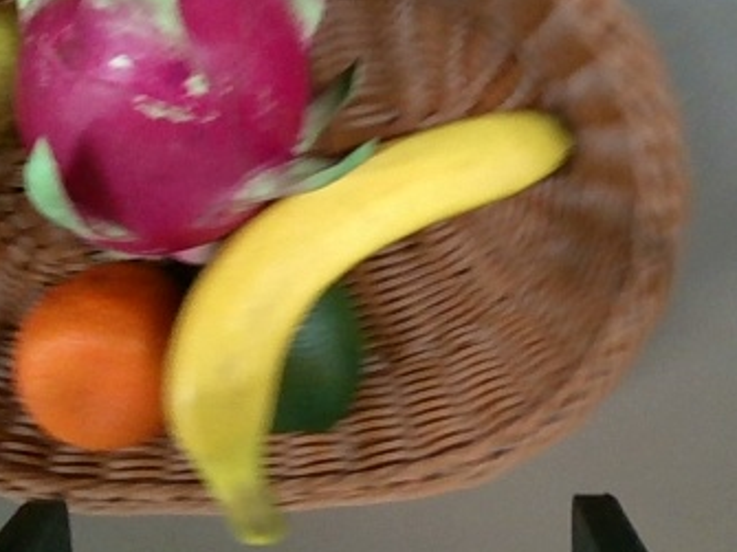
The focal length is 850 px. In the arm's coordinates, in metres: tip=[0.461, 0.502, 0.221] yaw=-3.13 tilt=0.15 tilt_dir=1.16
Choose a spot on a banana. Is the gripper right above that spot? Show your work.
Banana: at (313, 249)
Going straight down, the gripper lands at: (381, 210)
Gap right in the picture ≈ -0.018 m
Gap up in the picture ≈ 0.011 m (as if seen from straight overhead; perspective puts the point's pixel below the landing spot)
Picture right, in the arm's axes = (cos(yaw), sin(yaw)) = (cos(-3.13), sin(-3.13)) = (-1.000, -0.012)
Picture up, in the arm's axes = (-sin(yaw), cos(yaw)) = (0.012, -1.000)
Move = gap right × picture right + gap up × picture up = -0.018 × (-1.000, -0.012) + 0.011 × (0.012, -1.000) = (0.018, -0.011) m
New position = tip + move = (0.461, 0.502) + (0.018, -0.011) = (0.479, 0.491) m
Length of the move = √(0.018² + (-0.011)²) = 0.021 m
Lined up (within 0.02 m)? 0.021 ≥ 0.02, so no
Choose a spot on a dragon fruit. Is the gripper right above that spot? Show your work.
Dragon fruit: at (166, 78)
Going straight down, the gripper lands at: (381, 210)
Gap right in the picture ≈ -0.053 m
Gap up in the picture ≈ 0.073 m
Picture right, in the arm's axes = (cos(yaw), sin(yaw)) = (cos(-3.13), sin(-3.13)) = (-1.000, -0.012)
Picture up, in the arm's axes = (-sin(yaw), cos(yaw)) = (0.012, -1.000)
Move = gap right × picture right + gap up × picture up = -0.053 × (-1.000, -0.012) + 0.073 × (0.012, -1.000) = (0.054, -0.072) m
New position = tip + move = (0.461, 0.502) + (0.054, -0.072) = (0.515, 0.430) m
Length of the move = √(0.054² + (-0.072)²) = 0.090 m
Lined up (within 0.02 m)? 0.090 ≥ 0.02, so no
